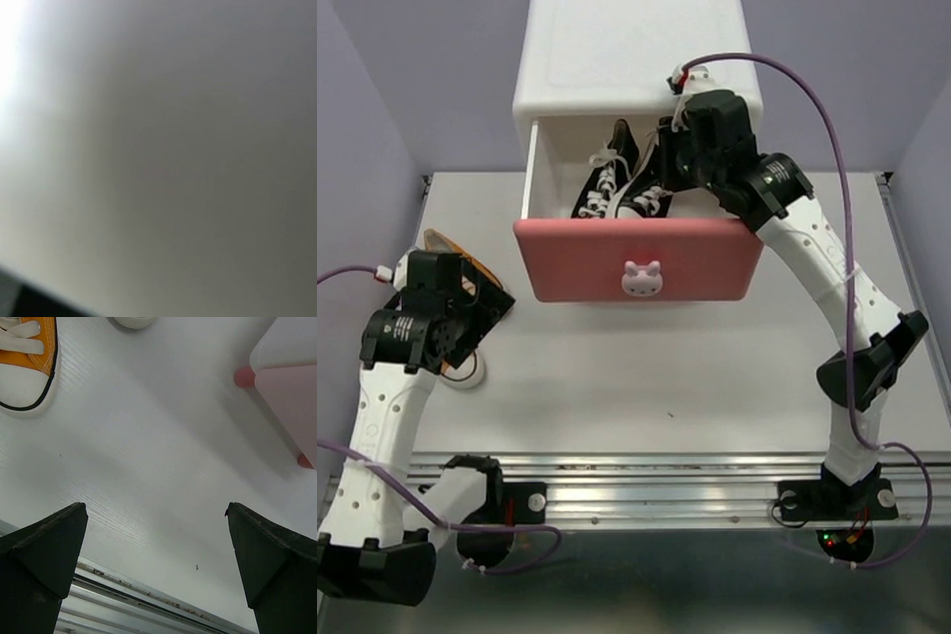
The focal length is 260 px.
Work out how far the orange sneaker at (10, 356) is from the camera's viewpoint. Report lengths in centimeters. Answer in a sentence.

I'd say 24 centimeters.

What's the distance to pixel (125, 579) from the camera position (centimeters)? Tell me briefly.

About 42 centimeters from the camera.

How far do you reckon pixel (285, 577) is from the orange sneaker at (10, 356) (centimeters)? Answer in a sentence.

The distance is about 28 centimeters.

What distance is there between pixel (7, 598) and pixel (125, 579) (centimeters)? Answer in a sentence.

It comes to 37 centimeters.

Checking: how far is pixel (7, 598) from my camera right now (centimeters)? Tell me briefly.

Roughly 8 centimeters from the viewpoint.

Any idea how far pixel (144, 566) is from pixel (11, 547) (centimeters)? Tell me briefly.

About 37 centimeters.

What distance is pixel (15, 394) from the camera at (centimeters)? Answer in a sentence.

I'd say 25 centimeters.

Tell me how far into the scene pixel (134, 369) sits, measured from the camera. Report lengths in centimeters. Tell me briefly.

Looks like 33 centimeters.

